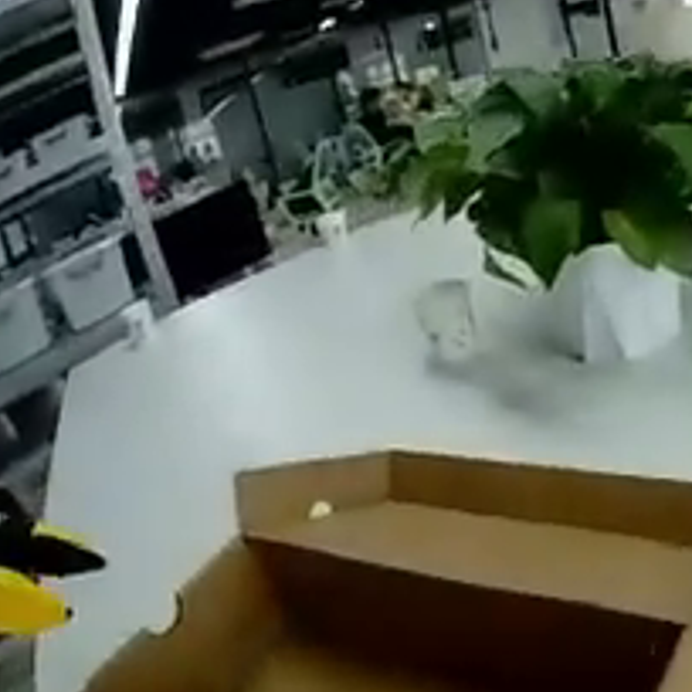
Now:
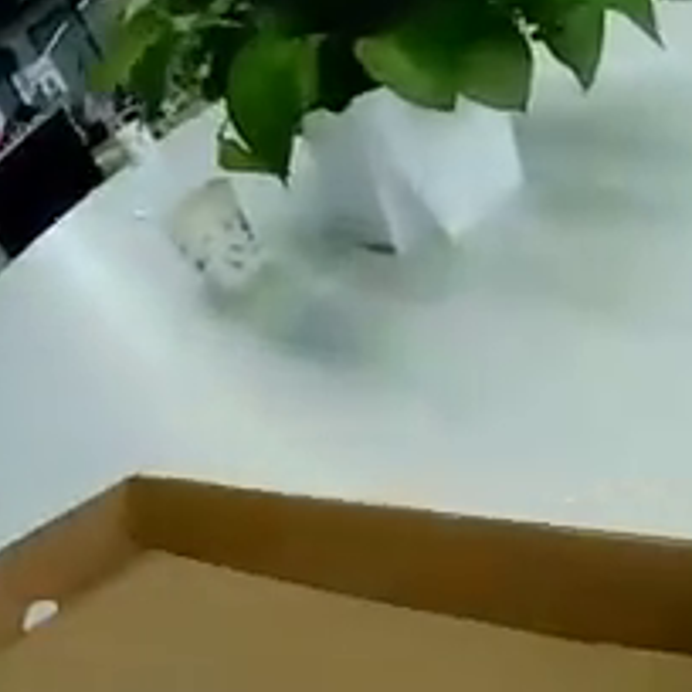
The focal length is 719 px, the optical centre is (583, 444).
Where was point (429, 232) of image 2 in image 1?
[612, 352]
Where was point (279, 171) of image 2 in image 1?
[546, 283]
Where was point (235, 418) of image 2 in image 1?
[461, 441]
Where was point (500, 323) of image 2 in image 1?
[658, 413]
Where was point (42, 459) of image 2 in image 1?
[274, 445]
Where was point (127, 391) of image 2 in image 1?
[358, 413]
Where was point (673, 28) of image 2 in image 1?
out of view
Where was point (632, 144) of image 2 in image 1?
out of view
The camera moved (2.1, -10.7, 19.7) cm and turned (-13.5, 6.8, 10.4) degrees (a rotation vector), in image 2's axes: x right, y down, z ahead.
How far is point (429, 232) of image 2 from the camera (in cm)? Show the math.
Same point in image 1: (612, 352)
Lens distortion: too large to triangulate
Estimated depth ≈ 47.4 cm
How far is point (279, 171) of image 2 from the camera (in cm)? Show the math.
Same point in image 1: (546, 283)
Lens distortion: too large to triangulate
Estimated depth ≈ 30.9 cm
